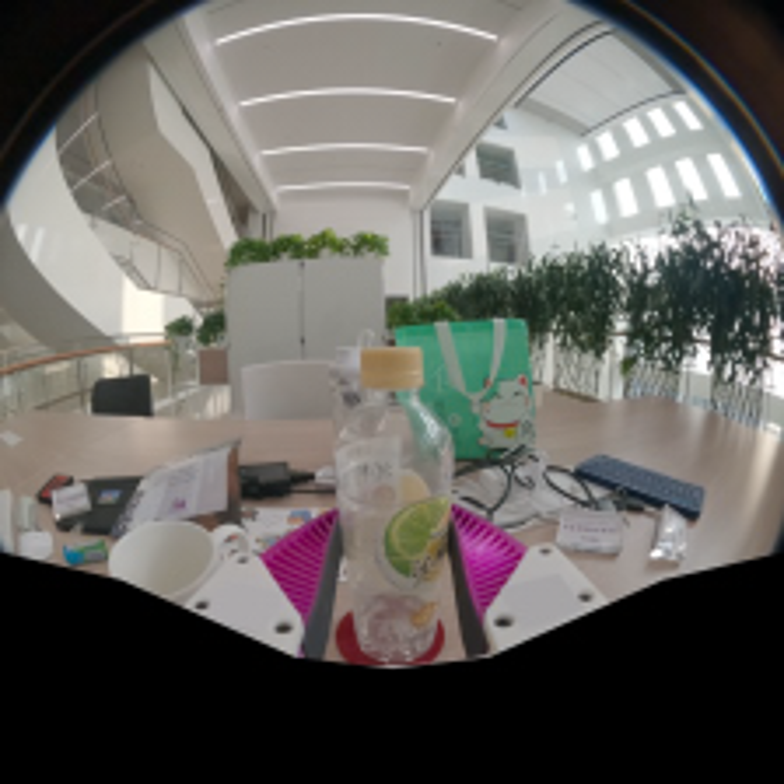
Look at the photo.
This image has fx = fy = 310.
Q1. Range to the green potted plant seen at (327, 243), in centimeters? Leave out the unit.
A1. 277.1

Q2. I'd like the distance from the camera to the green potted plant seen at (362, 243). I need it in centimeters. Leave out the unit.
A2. 287.5

